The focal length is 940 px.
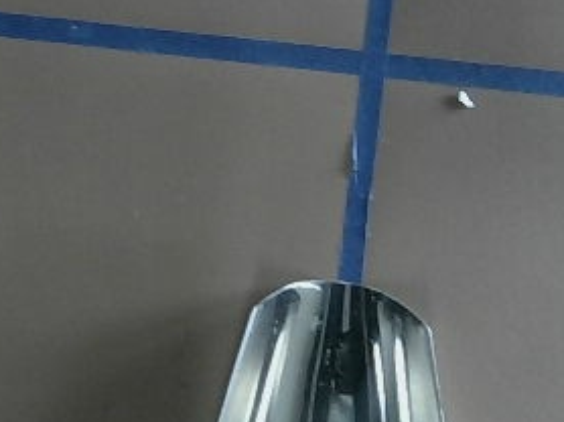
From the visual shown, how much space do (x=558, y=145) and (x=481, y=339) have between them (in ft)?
0.28

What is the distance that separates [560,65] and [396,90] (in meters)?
0.07

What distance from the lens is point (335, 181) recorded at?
381 mm

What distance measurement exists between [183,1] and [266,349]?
0.14 m

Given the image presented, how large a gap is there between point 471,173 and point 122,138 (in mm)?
142

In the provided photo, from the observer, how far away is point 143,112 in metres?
0.39

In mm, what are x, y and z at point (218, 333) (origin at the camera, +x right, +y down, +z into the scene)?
(-26, 50, 380)

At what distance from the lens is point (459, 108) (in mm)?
380

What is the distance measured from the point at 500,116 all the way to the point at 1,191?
0.20 meters

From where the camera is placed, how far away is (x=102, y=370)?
382 millimetres

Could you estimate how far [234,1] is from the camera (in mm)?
385

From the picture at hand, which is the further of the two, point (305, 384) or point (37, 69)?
point (37, 69)

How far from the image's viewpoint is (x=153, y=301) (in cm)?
38.2

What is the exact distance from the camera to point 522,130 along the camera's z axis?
37.9 cm

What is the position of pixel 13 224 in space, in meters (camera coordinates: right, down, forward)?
(-0.110, 0.005, 0.385)

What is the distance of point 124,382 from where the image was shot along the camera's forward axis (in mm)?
381

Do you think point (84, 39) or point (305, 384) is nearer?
point (305, 384)

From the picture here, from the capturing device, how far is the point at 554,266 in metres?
0.38

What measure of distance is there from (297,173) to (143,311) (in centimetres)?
8.4

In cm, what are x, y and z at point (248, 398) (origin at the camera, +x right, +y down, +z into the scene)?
(-1.3, 7.2, 35.7)

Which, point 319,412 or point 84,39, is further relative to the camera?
point 84,39
